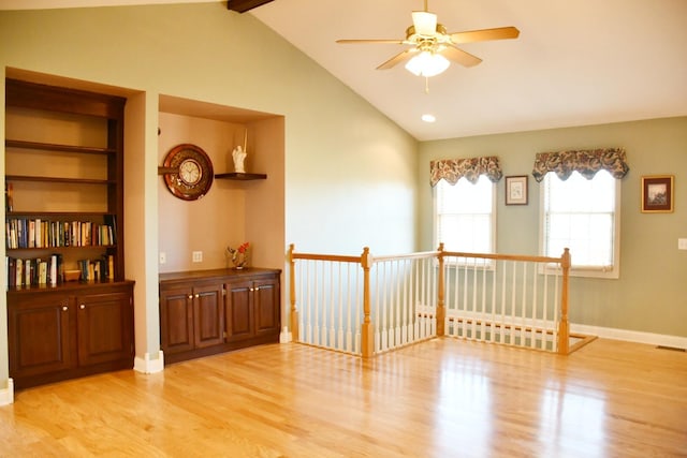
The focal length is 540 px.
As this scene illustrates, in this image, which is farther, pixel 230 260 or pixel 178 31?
pixel 230 260

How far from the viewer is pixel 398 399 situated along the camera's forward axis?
13.5 ft

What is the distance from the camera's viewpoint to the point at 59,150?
483 cm

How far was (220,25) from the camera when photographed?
5.33 m

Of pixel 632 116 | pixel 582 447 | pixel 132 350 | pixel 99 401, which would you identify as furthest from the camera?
pixel 632 116

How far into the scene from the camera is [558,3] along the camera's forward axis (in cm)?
447

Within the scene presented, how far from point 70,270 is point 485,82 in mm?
4668

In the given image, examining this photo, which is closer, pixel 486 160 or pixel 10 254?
pixel 10 254

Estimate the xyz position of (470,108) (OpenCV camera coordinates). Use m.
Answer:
(1.59, -1.50, 6.68)

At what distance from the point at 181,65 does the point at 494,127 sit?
409 centimetres

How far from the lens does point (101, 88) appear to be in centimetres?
466

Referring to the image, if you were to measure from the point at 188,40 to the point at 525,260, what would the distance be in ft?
13.2

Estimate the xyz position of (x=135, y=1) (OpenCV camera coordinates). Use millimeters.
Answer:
(-1788, -1959, 4609)

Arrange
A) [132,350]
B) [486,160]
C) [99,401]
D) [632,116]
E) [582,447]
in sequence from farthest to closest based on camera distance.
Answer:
[486,160]
[632,116]
[132,350]
[99,401]
[582,447]

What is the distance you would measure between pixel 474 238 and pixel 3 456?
5.90 metres

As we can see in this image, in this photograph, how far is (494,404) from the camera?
157 inches

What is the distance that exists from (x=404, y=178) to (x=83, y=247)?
446cm

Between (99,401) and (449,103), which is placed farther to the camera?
(449,103)

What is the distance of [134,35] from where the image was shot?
4.69 meters

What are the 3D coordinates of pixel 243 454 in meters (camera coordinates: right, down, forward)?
(-0.60, 1.34, 3.19)

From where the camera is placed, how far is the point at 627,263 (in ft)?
20.4

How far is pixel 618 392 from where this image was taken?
4309 millimetres

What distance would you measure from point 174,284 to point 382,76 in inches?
131
